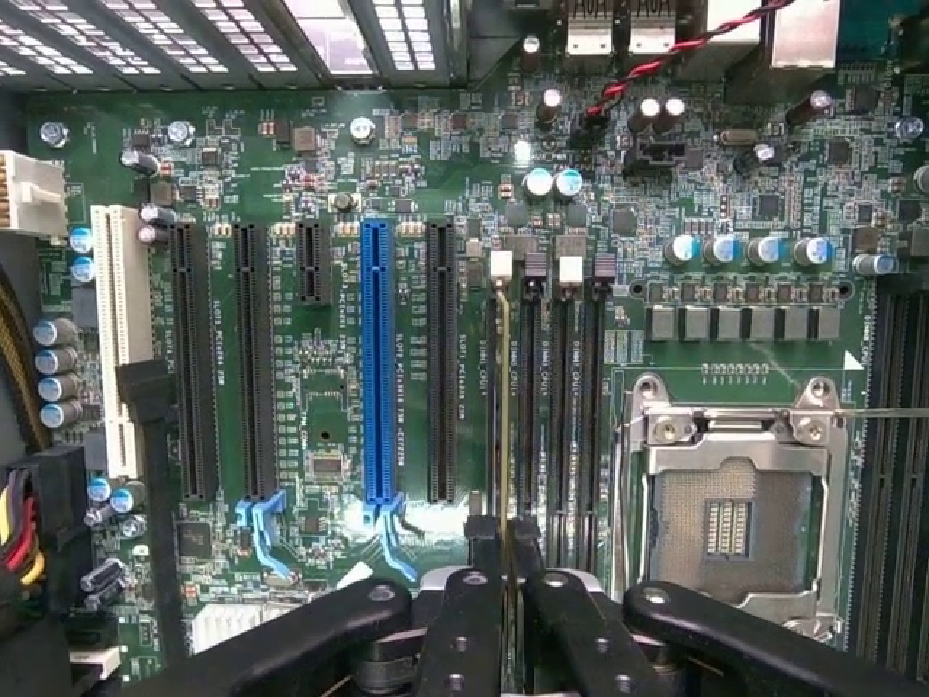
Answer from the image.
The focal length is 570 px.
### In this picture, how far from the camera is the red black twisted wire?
about 15.8 centimetres

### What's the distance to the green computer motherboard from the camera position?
about 18.9 centimetres

